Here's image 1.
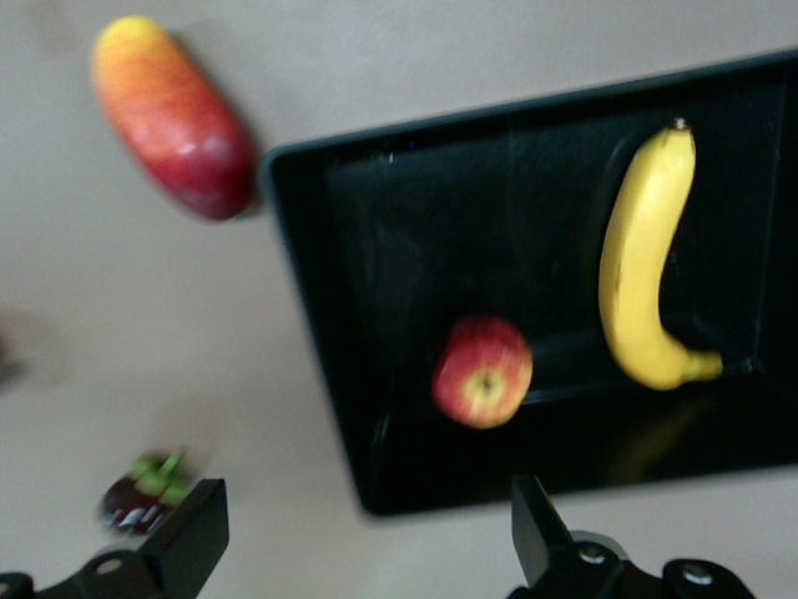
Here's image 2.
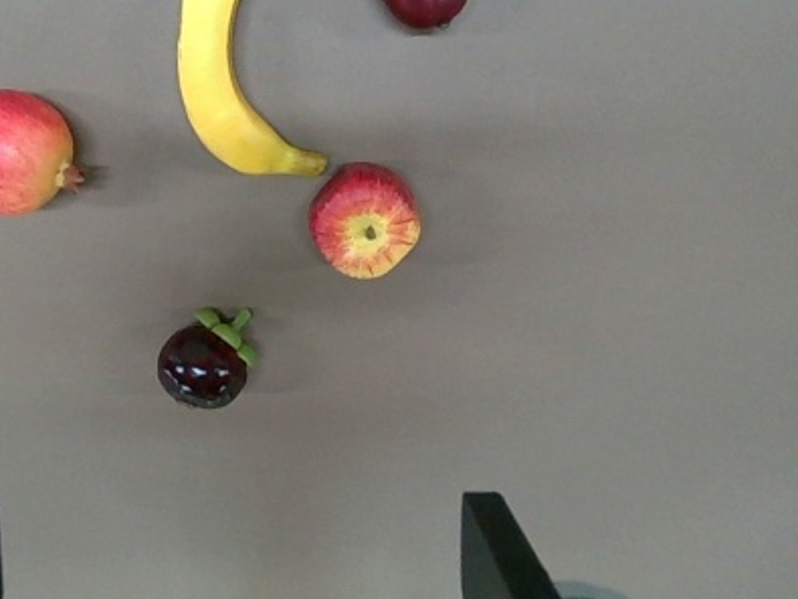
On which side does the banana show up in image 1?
Right
